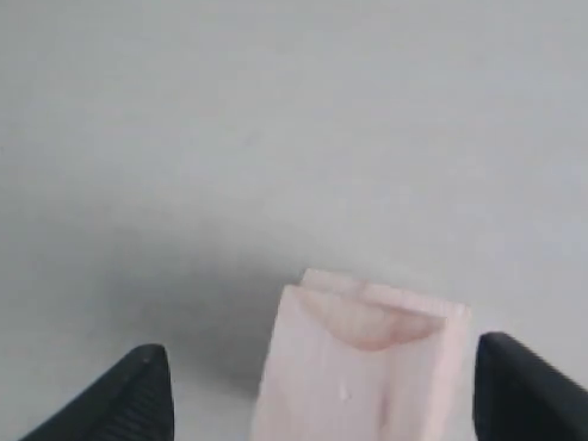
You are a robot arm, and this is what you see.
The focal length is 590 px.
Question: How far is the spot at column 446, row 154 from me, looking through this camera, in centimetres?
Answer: 34.6

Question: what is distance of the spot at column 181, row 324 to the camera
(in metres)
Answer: 0.364

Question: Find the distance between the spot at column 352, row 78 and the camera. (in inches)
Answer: 14.3

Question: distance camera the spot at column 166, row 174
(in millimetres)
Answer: 381

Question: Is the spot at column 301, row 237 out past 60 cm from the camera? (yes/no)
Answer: no

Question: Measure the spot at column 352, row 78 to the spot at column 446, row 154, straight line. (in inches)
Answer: 3.0

